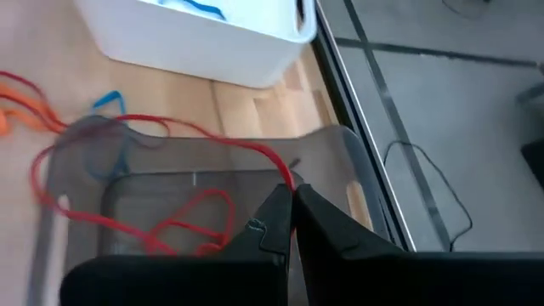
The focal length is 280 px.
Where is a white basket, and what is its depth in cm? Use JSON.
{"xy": [151, 35], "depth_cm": 22.3}
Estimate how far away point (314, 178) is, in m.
0.258
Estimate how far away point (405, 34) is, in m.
2.046
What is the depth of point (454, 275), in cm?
3.5
